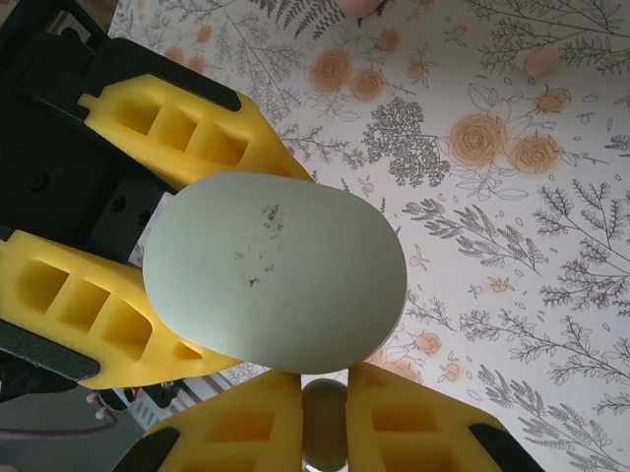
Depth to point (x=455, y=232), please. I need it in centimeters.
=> 29.7 centimeters.
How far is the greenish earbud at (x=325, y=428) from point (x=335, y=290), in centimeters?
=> 3.0 centimeters.
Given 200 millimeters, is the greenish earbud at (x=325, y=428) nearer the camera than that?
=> Yep.
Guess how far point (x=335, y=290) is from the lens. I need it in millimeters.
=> 73 millimeters.
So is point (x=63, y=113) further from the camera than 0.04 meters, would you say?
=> Yep.
